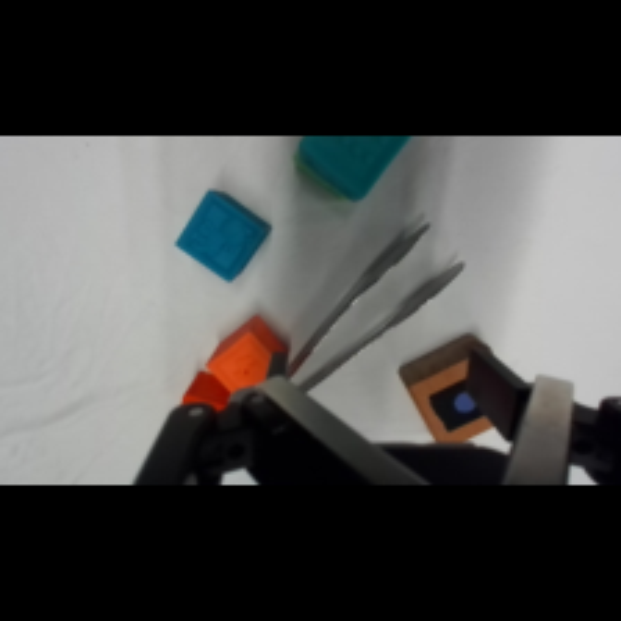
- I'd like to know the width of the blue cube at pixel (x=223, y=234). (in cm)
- about 5.8 centimetres
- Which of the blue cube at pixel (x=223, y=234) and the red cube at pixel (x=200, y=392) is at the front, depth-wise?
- the blue cube
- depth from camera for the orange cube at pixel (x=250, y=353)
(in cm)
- about 30.9 centimetres
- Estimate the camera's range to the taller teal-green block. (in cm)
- about 21.5 centimetres
